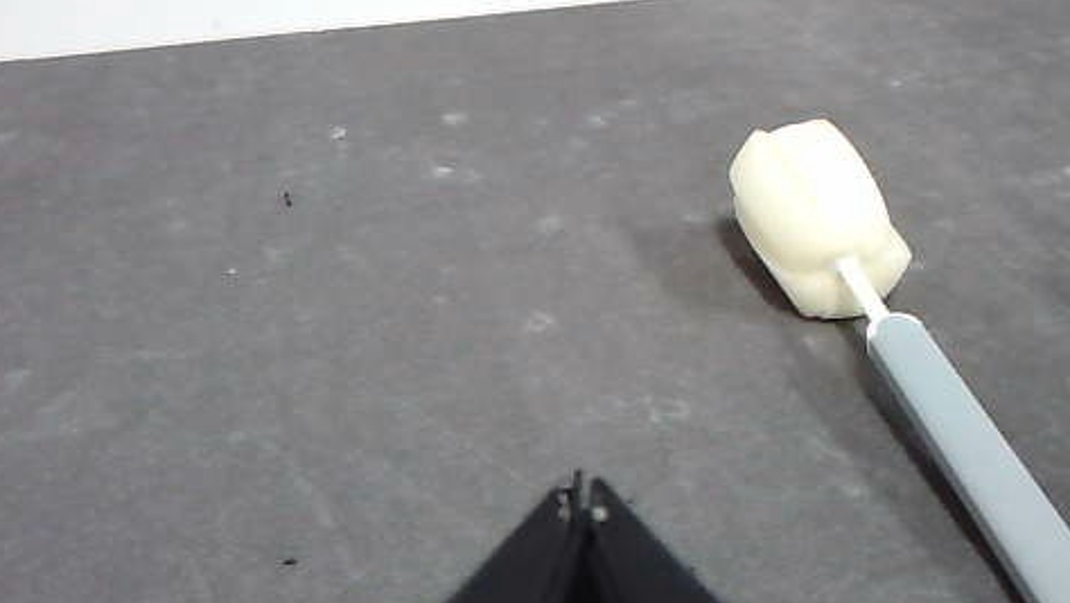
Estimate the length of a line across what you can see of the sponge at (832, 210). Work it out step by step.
Real span ≈ 5.0 cm
Edges: (756, 250), (876, 188)
Span in the image = √((876 - 756)² + (250 - 188)²) = 135 px
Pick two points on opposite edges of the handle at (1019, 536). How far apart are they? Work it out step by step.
Real span ≈ 1.9 cm
Edges: (997, 553), (1055, 511)
Span in the image = √((1055 - 997)² + (553 - 511)²) = 72 px
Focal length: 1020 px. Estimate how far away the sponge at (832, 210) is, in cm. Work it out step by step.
Distance from the camera = focal length · real span / span in the image = 1020 · 5.0 / 135 = 37.8 cm
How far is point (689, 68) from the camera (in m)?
0.636
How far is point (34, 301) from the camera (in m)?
0.420
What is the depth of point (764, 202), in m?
0.392
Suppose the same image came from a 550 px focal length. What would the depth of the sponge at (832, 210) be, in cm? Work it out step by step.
Distance from the camera = focal length · real span / span in the image = 550 · 5.0 / 135 = 20.4 cm
